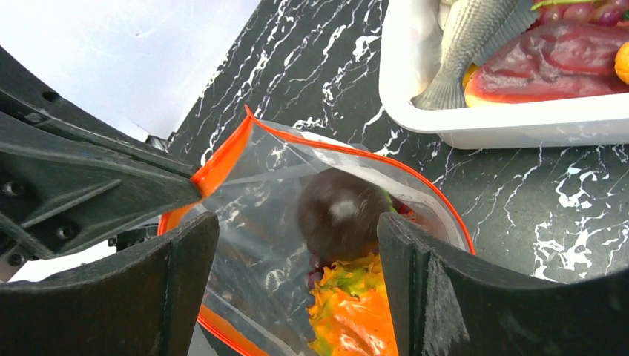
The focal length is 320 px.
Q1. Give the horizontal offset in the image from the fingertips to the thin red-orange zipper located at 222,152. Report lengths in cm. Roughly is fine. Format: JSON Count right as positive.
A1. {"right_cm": -4}

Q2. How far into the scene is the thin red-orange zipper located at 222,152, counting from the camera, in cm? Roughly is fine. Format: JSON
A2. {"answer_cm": 16}

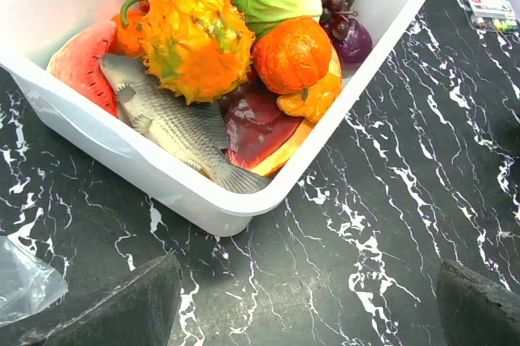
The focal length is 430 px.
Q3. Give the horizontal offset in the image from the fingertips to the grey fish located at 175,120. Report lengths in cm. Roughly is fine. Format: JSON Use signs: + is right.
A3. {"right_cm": -13}

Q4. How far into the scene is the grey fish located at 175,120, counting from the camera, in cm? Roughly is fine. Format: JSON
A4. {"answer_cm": 40}

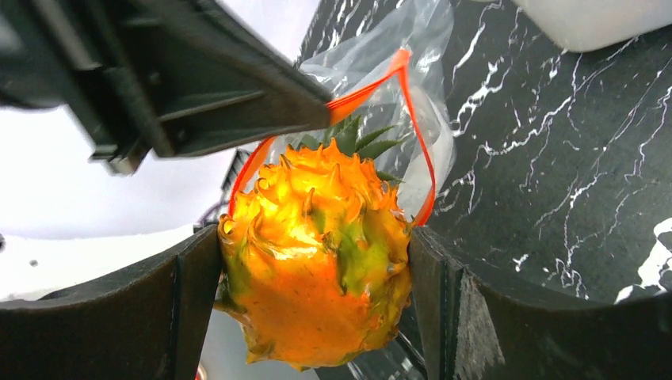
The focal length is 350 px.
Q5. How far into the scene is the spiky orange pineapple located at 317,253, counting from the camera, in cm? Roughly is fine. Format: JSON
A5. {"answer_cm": 12}

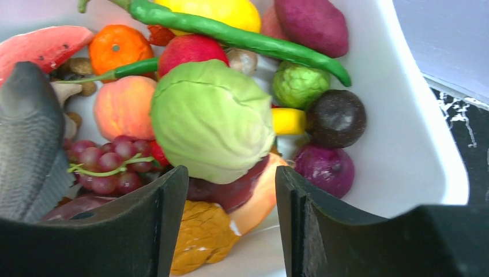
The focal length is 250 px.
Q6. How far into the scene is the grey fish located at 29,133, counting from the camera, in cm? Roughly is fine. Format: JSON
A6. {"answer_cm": 21}

